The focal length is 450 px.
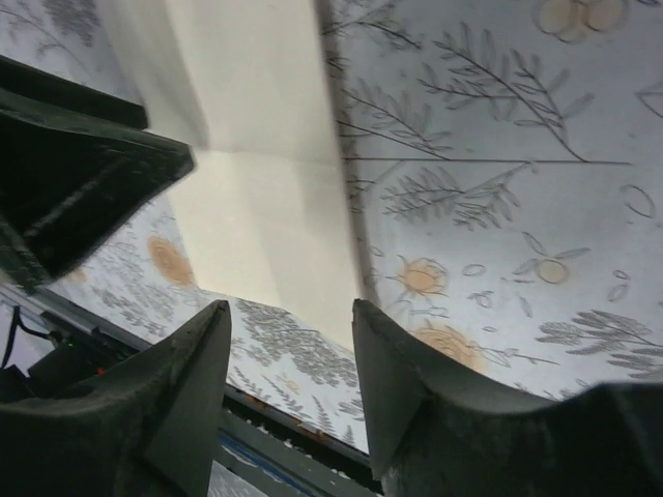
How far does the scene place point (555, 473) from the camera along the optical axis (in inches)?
1.63

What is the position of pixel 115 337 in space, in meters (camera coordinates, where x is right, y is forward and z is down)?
(-0.228, 0.453, 0.094)

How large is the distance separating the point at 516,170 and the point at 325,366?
6.27 inches

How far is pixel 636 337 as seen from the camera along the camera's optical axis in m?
0.149

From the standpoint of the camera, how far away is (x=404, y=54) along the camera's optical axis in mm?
139

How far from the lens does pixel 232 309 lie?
28.1cm

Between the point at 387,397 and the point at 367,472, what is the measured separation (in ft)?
0.787

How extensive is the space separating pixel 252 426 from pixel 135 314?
142 mm

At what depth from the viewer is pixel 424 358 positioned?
0.095 metres

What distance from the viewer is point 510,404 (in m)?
0.065

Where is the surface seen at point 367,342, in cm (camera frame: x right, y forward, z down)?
(0.9, 12.0, 2.5)

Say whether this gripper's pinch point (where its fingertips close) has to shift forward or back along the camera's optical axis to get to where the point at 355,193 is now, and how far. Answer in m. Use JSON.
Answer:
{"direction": "forward", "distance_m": 0.030}

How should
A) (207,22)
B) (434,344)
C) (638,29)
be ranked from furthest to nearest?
(434,344), (207,22), (638,29)

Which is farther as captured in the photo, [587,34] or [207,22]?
[207,22]

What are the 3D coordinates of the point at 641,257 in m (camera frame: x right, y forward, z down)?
(0.088, 0.135, 0.003)

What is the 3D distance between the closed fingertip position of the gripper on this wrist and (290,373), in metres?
0.148

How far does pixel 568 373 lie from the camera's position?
17.0 centimetres

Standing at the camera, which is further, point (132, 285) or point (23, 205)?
point (132, 285)

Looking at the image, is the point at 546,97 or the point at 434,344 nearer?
the point at 546,97

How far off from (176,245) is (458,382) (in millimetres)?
232

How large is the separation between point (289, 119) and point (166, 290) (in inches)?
7.78

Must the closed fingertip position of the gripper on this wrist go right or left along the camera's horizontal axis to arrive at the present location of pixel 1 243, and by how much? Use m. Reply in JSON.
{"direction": "left", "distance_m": 0.093}

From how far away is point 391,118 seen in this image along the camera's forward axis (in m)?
0.153

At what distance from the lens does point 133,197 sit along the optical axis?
0.178 m

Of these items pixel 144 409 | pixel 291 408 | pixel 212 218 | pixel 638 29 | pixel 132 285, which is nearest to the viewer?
pixel 144 409

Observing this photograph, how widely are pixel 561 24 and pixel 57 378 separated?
21.82 inches

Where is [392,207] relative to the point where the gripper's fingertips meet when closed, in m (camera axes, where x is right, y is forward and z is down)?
(0.036, 0.024, -0.035)
